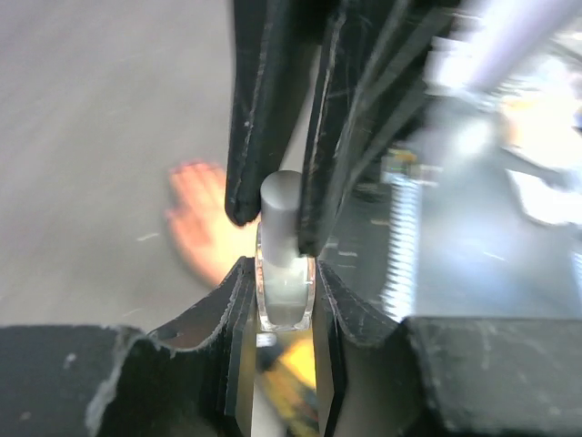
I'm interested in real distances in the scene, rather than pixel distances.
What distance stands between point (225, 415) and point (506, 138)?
776mm

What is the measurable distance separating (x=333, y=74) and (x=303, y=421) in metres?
0.31

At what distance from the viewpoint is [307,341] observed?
328mm

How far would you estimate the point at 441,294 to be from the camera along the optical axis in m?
0.48

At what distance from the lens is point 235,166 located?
0.303 ft

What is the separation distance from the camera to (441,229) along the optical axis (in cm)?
53.4

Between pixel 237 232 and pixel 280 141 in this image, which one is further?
pixel 237 232

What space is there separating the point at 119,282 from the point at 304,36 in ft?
1.09

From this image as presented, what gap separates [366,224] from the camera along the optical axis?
48.6 cm

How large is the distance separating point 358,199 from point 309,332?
9.00 inches

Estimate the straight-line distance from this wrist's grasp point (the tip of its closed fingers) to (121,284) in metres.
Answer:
0.26

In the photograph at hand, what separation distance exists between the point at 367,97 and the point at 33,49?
517 mm

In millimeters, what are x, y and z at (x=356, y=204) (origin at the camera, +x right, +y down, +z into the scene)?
(89, -22, 496)

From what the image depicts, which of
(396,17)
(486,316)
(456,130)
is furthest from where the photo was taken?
(456,130)

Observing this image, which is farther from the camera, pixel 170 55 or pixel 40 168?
pixel 170 55

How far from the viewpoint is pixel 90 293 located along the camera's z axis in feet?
1.09

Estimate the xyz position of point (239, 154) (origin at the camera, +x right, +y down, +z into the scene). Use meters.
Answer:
(-0.013, -0.017, 0.090)

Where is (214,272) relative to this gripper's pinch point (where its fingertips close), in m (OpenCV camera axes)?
(-0.074, 0.034, 0.207)

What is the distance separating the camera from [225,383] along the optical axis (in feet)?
0.24

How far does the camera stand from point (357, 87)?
0.08 metres

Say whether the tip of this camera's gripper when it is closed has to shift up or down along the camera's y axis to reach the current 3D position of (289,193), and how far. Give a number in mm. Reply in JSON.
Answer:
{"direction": "up", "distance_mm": 26}

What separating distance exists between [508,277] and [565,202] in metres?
0.27

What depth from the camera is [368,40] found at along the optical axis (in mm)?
74

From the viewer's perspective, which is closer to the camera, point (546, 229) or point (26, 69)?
point (26, 69)

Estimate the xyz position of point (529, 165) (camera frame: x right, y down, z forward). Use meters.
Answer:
(0.471, -0.109, 0.700)

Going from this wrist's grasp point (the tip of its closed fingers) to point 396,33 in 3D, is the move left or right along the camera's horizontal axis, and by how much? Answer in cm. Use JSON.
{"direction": "right", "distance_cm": 2.7}

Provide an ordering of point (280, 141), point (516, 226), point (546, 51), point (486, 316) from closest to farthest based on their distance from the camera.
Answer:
point (280, 141)
point (486, 316)
point (516, 226)
point (546, 51)
